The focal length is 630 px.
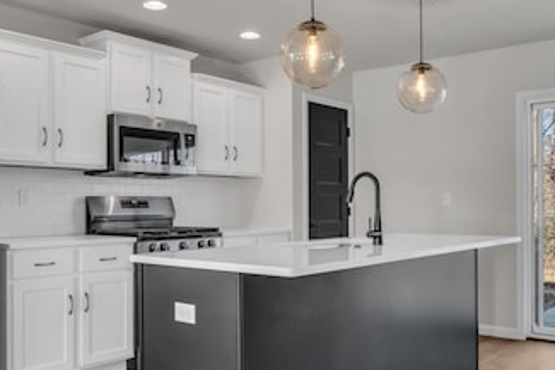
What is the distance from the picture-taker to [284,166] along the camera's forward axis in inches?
215

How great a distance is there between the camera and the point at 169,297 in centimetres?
260

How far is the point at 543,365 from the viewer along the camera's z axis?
4220mm

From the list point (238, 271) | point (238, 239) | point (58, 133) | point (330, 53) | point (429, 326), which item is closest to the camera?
point (238, 271)

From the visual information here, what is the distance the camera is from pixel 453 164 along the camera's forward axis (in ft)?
18.0

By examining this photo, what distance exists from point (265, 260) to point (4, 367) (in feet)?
6.56

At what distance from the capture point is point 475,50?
208 inches

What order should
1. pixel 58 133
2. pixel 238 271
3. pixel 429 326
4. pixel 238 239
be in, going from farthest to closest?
pixel 238 239
pixel 58 133
pixel 429 326
pixel 238 271

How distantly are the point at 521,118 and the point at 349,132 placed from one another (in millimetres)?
1701

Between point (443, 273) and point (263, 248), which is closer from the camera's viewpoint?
point (263, 248)

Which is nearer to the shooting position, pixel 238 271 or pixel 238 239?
pixel 238 271

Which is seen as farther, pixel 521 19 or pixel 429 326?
pixel 521 19

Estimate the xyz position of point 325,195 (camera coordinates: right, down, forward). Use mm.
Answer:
(461, 101, 5965)

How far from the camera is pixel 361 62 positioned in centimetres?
577

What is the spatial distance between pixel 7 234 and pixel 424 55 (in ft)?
11.9

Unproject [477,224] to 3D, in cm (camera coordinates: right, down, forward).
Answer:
(172, 34, 531)

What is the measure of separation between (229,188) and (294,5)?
2.08m

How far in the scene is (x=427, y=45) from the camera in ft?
16.8

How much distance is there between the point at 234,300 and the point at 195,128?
2825 millimetres

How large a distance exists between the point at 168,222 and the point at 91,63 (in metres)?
1.40

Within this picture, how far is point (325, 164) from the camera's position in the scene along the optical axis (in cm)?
591

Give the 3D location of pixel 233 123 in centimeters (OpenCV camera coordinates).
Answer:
(-37, -52, 536)

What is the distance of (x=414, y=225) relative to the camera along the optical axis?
5.73 m
